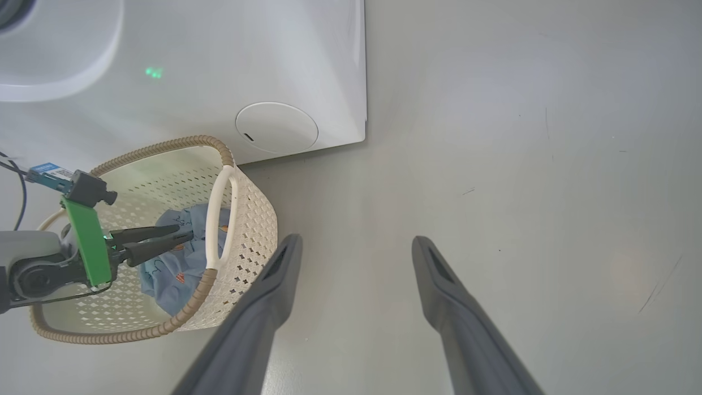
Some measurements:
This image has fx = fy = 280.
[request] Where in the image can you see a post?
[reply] This photo doesn't show any post.
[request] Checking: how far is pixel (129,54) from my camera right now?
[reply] Pixel (129,54) sits about 9.9 in away.
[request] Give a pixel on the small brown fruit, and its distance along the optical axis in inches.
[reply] The camera can't see the small brown fruit from here.
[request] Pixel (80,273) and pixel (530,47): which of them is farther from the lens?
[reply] I think pixel (530,47).
